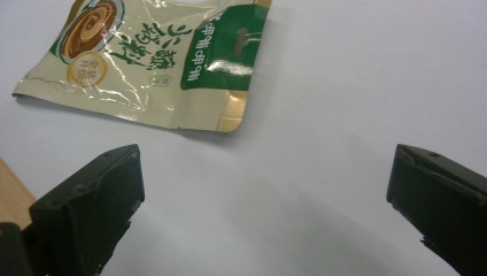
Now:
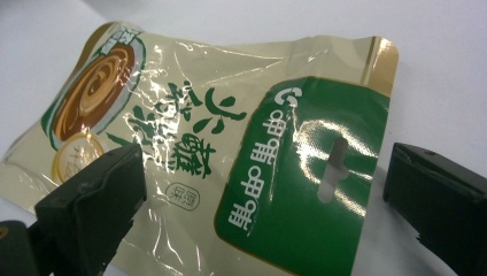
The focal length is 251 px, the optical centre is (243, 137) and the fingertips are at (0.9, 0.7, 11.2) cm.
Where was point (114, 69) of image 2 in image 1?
[103, 14]
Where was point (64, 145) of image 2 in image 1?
[74, 60]
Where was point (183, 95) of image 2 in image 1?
[152, 31]
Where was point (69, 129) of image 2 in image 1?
[75, 51]
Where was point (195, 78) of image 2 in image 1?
[160, 21]
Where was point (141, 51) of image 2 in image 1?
[121, 4]
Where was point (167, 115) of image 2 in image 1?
[143, 41]
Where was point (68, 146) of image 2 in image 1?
[77, 60]
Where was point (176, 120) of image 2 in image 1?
[150, 44]
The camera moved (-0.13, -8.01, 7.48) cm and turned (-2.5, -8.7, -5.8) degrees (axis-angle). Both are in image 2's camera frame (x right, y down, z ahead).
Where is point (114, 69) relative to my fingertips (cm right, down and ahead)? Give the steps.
In image 1: (103, 14)
Lens distortion: small
Without the rotation = (103, 14) rotated by (2.5, 8.7, 5.8) degrees = (160, -2)
Disparity in y = -2 - 69 = -71 px
Pixels from centre = -2 - 137 = -139 px
Depth = (focal length · move down - pixels from centre · move ahead) / disparity = (251 · (-8.01) - (-139) · 7.48) / (-71) = (-2010.51 - (-1039.72)) / (-71) = -970.79 / (-71) = 13.7 cm
Right of the camera = (x - centre x) · depth / focal length = (114 - 243) · 13.7 / 251 = -7.0 cm
Down from the camera = (y - centre y) · depth / focal length = (69 - 137) · 13.7 / 251 = -3.7 cm
Offset = (right, down, depth) - fingertips = (-7.0, -3.7, 13.7) - (0.9, 0.7, 11.2) = (-7.9, -4.4, 2.5) cm
Would the fingertips close on that exact spot? no
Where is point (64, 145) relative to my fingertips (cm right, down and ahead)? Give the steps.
In image 1: (74, 60)
Lens distortion: small
Without the rotation = (74, 60) rotated by (2.5, 8.7, 5.8) degrees = (131, 41)
Disparity in y = 41 - 145 = -104 px
Pixels from centre = 41 - 137 = -96 px
Depth = (focal length · move down - pixels from centre · move ahead) / disparity = (251 · (-8.01) - (-96) · 7.48) / (-104) = (-2010.51 - (-718.08)) / (-104) = -1292.43 / (-104) = 12.4 cm
Right of the camera = (x - centre x) · depth / focal length = (64 - 243) · 12.4 / 251 = -8.8 cm
Down from the camera = (y - centre y) · depth / focal length = (145 - 137) · 12.4 / 251 = 0.4 cm
Offset = (right, down, depth) - fingertips = (-8.8, 0.4, 12.4) - (0.9, 0.7, 11.2) = (-9.7, -0.3, 1.2) cm
Would the fingertips close on that exact spot? no
